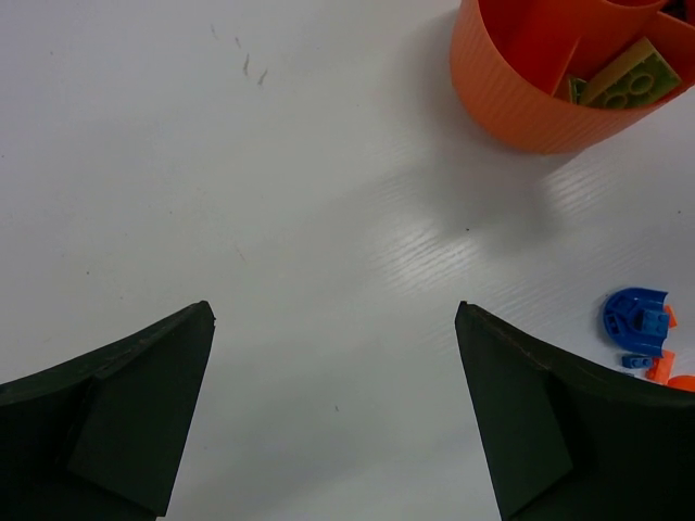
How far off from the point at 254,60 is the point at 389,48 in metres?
0.108

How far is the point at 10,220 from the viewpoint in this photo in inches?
12.81

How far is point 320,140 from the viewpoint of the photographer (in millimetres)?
329

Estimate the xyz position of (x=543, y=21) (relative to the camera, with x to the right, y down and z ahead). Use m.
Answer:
(0.115, -0.144, 0.253)

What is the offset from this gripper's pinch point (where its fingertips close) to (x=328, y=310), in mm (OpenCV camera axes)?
(-10, 19, 167)

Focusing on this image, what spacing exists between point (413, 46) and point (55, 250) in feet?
1.050

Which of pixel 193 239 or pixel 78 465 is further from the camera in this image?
pixel 193 239

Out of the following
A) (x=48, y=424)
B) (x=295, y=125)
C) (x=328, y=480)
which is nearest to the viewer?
(x=48, y=424)

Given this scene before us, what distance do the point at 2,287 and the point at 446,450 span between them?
35.4cm

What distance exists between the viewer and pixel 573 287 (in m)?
0.316

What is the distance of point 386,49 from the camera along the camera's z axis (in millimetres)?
336

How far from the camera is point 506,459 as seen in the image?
0.104 metres

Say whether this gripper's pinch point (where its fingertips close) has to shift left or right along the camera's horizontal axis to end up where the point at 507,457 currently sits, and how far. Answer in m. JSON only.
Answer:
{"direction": "right", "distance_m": 0.045}

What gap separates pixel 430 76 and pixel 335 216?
0.135 m

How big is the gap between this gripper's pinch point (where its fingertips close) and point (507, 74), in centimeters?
18.2

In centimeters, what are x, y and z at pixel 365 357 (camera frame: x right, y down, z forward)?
(1.0, 7.1, 31.2)

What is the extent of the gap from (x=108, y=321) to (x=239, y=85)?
20.8cm

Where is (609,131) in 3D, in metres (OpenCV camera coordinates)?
(0.164, -0.082, 0.267)

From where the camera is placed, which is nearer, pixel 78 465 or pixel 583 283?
pixel 78 465

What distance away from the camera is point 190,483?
30.4cm

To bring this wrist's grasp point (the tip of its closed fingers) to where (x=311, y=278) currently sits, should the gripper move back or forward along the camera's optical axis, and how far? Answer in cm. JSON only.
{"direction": "forward", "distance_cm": 16.9}

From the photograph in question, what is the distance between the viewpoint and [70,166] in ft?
1.080

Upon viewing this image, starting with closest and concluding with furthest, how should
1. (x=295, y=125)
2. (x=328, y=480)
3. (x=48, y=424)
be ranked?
(x=48, y=424) → (x=328, y=480) → (x=295, y=125)

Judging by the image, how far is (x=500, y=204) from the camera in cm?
32.3

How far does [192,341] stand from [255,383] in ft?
0.627

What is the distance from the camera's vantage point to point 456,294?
1.037 ft
